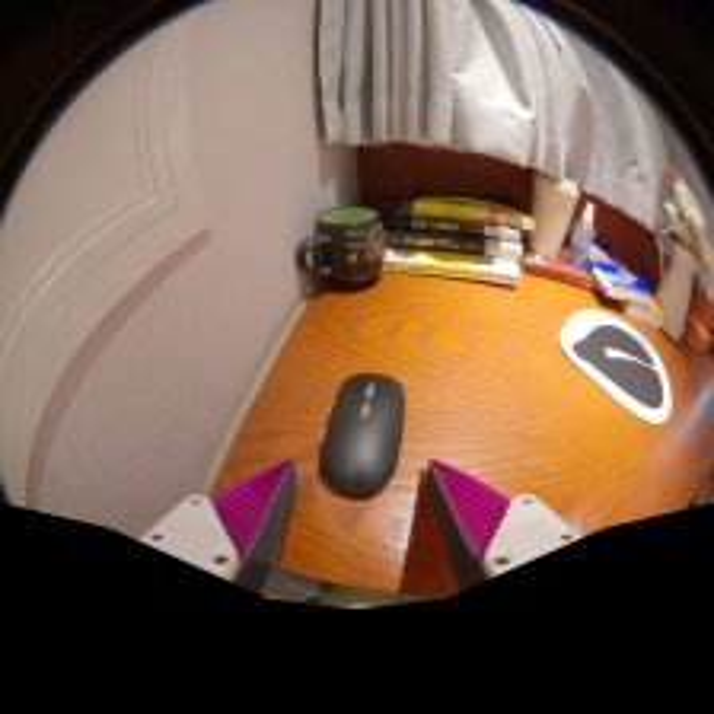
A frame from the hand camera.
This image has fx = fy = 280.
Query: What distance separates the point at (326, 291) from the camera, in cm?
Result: Around 37.7 cm.
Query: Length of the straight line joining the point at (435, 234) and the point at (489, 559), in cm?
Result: Around 41.3 cm.
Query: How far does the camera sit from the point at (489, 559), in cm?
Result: Around 6.1 cm.
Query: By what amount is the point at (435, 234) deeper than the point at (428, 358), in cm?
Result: Around 10.2 cm.
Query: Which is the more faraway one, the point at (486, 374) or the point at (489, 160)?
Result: The point at (489, 160).
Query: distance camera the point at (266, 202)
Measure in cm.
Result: Around 22.8 cm.
